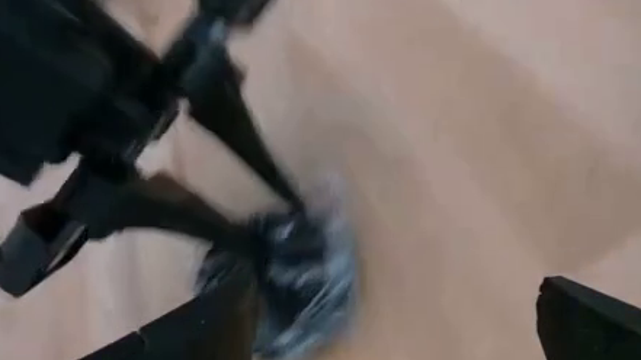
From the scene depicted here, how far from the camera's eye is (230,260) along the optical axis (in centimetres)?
24.1

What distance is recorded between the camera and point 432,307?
7.35 inches

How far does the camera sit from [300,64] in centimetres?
31.7

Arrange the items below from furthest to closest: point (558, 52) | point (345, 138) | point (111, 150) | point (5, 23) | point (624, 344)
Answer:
1. point (345, 138)
2. point (558, 52)
3. point (111, 150)
4. point (5, 23)
5. point (624, 344)

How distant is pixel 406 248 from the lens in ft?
0.679

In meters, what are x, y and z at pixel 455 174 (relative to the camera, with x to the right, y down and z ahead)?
(0.062, -0.002, 0.213)

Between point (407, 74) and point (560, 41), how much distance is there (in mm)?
78

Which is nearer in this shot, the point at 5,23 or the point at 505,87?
the point at 5,23

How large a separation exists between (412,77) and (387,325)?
13.7 centimetres

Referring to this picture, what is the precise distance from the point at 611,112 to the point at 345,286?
0.445 feet

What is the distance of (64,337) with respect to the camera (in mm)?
294

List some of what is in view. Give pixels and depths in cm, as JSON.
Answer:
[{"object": "disc", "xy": [303, 282], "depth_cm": 21.8}]

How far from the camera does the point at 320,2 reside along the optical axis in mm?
343

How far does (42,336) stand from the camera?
12.05 inches

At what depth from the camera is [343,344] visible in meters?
0.198

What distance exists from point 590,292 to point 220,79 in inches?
7.18

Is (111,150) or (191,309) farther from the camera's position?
(111,150)

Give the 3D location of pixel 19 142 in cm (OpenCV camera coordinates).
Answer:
(-10.9, -1.3, 17.7)
